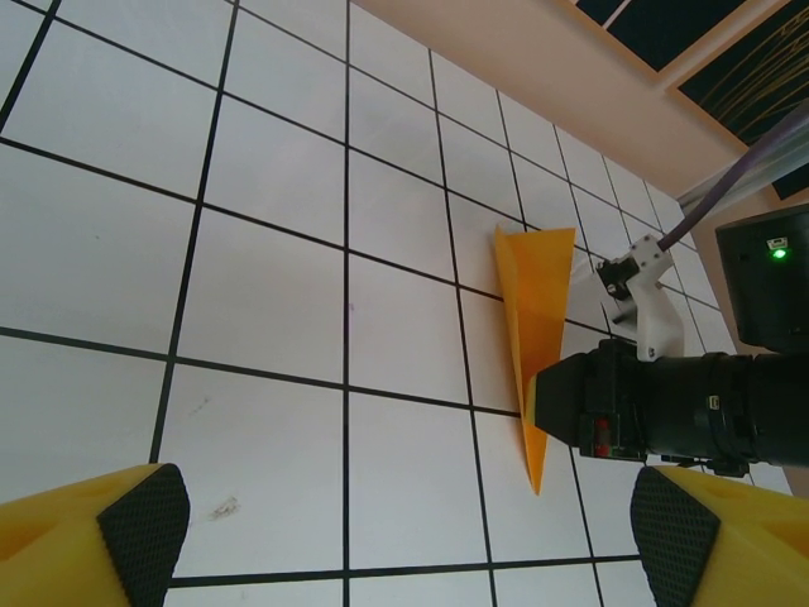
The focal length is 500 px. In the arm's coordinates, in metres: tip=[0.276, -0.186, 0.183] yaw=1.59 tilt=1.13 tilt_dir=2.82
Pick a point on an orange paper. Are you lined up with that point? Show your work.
Orange paper: pixel (535, 259)
Going straight down, the gripper lands at: (174, 558)
Gap right in the picture ≈ 0.226 m
Gap up in the picture ≈ 0.236 m
Picture right, in the arm's axes = (cos(yaw), sin(yaw)) = (cos(1.59), sin(1.59)) = (-0.019, 1.000)
Picture up, in the arm's axes = (-sin(yaw), cos(yaw)) = (-1.000, -0.019)
Move = gap right × picture right + gap up × picture up = 0.226 × (-0.019, 1.000) + 0.236 × (-1.000, -0.019) = (-0.240, 0.222) m
Target = tip + move = (0.276, -0.186) + (-0.240, 0.222) = (0.036, 0.036) m
Length of the move = √((-0.240)² + 0.222²) = 0.327 m
Lined up (within 0.02 m)? 0.327 ≥ 0.02, so no
